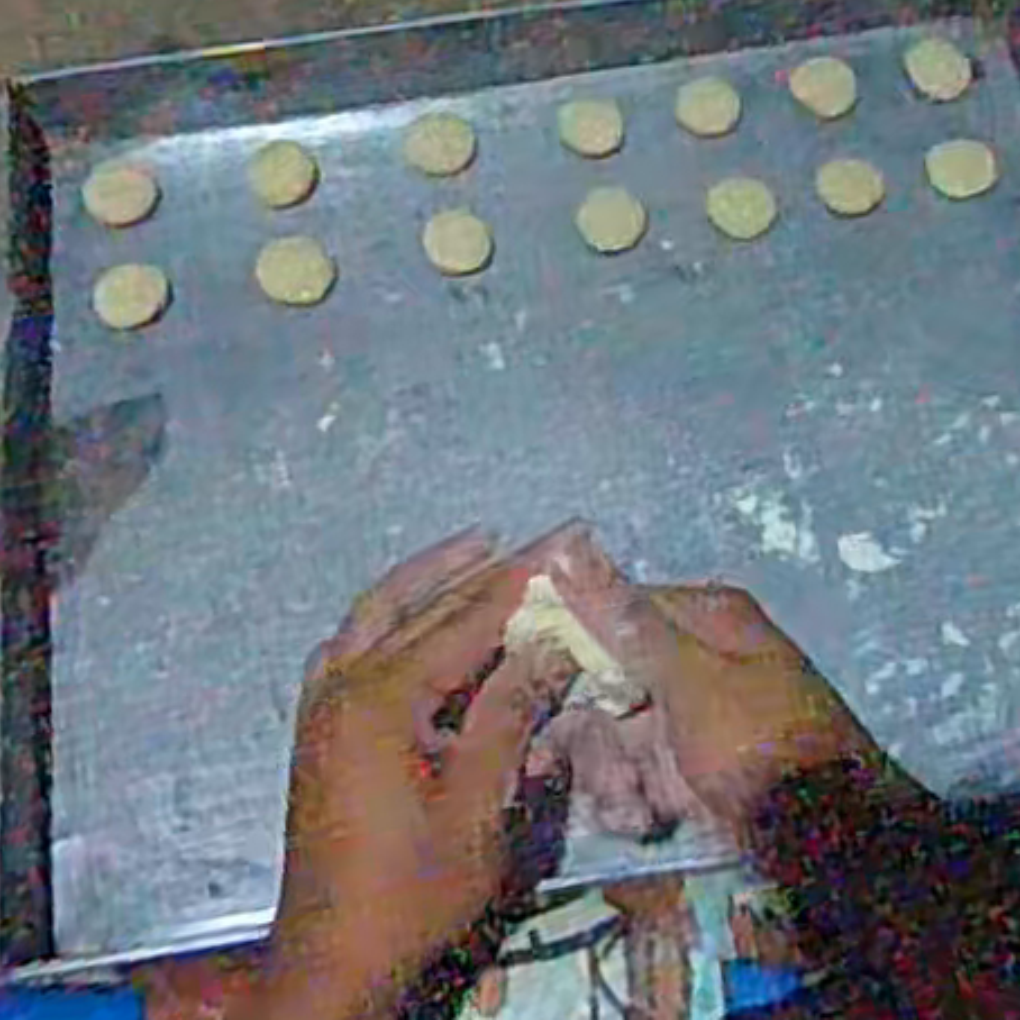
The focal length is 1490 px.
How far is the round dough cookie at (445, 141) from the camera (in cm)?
75.1
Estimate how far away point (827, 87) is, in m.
0.77
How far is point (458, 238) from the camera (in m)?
0.72
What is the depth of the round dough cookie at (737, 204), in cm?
73.9
